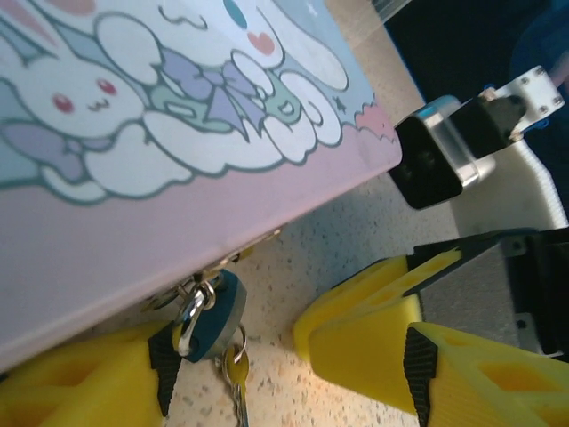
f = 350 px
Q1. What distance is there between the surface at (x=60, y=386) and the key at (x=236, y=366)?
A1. 68mm

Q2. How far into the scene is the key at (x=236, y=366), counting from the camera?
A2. 123mm

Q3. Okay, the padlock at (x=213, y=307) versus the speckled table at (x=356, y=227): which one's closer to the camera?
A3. the padlock

